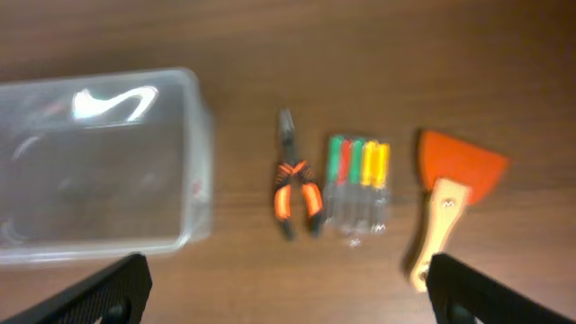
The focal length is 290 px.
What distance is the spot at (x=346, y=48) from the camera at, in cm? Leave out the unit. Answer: 41.5
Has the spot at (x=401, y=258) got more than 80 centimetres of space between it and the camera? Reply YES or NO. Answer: NO.
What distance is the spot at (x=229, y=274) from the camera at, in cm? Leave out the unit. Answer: 34.8
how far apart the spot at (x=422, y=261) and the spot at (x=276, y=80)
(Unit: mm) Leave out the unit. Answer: 295
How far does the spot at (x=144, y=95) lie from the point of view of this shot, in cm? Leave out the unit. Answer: 34.9
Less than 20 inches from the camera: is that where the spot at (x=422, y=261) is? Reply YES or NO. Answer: YES.
